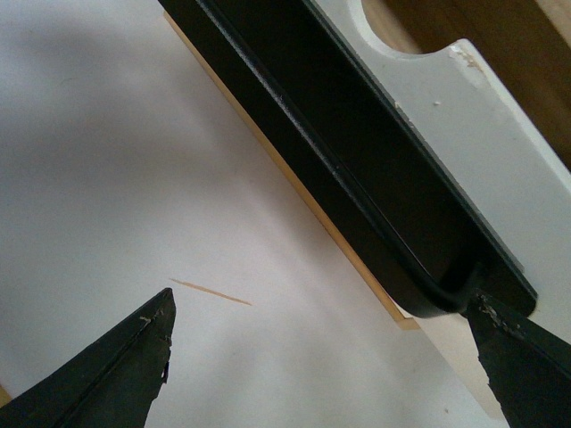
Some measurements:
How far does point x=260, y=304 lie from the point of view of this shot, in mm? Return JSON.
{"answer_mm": 264}
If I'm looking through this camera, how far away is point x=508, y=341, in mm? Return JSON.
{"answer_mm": 84}
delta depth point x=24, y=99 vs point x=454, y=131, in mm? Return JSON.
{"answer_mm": 126}
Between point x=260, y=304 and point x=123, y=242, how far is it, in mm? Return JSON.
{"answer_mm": 105}
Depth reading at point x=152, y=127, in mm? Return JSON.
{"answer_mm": 280}
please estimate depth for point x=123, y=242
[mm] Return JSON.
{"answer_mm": 234}
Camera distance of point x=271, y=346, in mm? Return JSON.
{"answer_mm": 255}
